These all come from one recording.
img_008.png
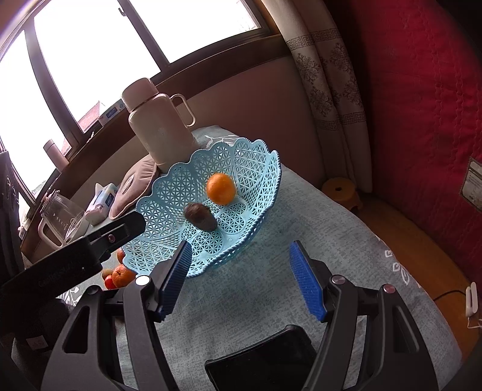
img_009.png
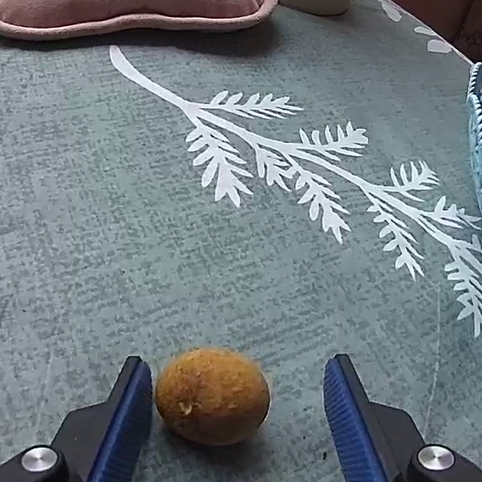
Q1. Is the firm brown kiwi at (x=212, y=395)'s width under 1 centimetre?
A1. Nope

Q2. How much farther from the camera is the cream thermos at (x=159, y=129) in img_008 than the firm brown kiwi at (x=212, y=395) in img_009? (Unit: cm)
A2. 27.5 centimetres

